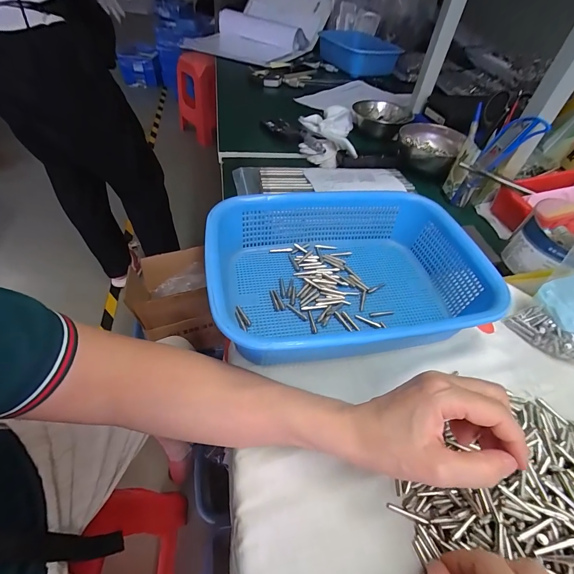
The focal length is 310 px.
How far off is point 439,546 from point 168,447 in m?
0.72

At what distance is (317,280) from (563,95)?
407 millimetres

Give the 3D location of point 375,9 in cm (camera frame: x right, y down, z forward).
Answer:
(33.5, -105.4, 119.5)

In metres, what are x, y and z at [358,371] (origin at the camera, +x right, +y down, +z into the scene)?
(0.072, 0.085, 0.318)

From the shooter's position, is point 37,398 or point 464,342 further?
point 464,342

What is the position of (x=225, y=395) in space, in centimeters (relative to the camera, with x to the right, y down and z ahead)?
(-4.7, 8.3, 24.2)

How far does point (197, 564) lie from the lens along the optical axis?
0.75 m

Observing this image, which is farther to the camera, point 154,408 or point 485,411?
point 154,408

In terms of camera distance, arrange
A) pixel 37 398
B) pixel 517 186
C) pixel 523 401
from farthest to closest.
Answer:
pixel 517 186
pixel 523 401
pixel 37 398

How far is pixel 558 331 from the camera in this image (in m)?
0.34

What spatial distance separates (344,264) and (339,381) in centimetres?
15.7

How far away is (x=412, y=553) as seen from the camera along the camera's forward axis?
0.733 feet

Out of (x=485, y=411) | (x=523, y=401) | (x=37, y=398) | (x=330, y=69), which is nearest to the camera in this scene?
(x=485, y=411)

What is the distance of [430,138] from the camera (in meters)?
0.60

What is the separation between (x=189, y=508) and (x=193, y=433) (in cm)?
78.2

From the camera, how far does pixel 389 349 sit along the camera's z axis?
333 mm

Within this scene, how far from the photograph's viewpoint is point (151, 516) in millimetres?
655

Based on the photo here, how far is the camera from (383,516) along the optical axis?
0.779 ft

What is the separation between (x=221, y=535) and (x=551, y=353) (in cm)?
72.3

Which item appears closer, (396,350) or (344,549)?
(344,549)

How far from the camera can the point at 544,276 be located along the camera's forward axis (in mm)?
362

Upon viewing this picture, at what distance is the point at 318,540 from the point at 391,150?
23.58 inches

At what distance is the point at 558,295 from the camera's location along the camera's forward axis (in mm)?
333
